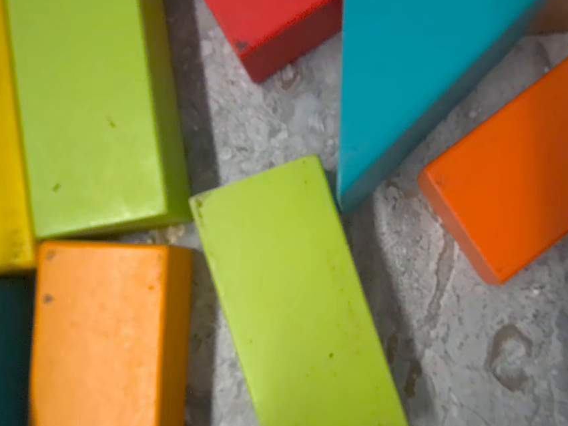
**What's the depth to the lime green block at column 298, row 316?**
9.4cm.

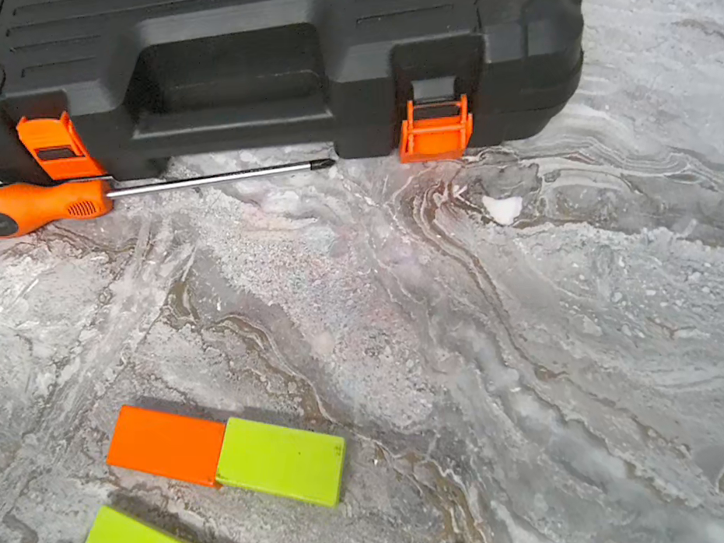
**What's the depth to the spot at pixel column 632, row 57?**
37.0cm.

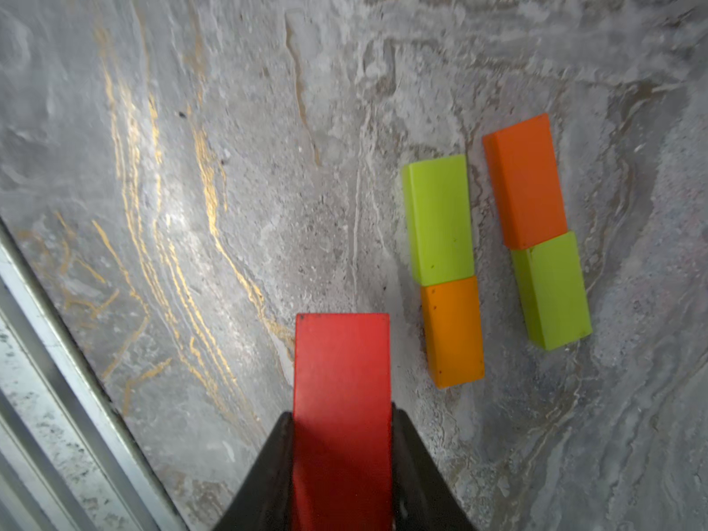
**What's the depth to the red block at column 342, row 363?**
8.0cm.

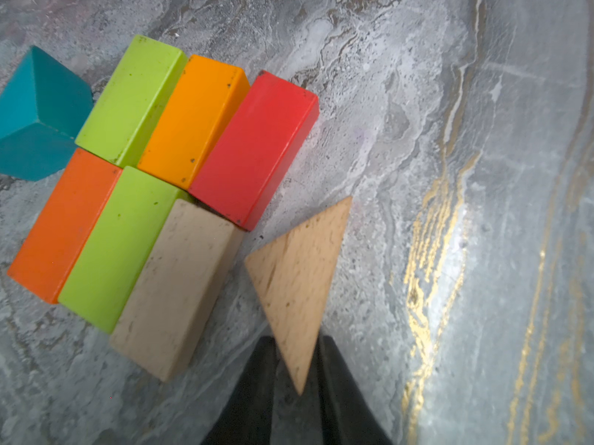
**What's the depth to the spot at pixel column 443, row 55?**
11.0cm.

